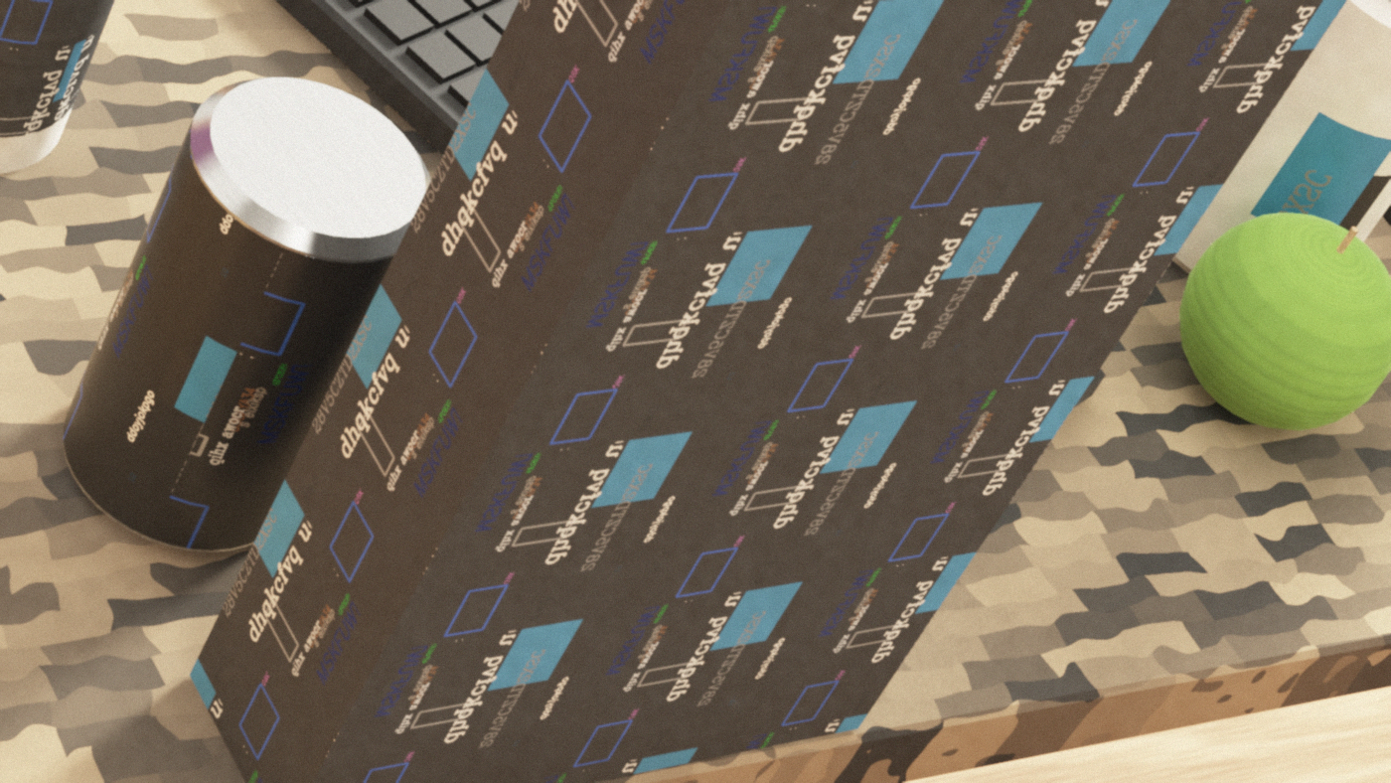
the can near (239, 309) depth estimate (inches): 39.0
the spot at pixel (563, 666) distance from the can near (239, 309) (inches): 4.8
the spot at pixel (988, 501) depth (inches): 41.0
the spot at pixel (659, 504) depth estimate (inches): 37.7
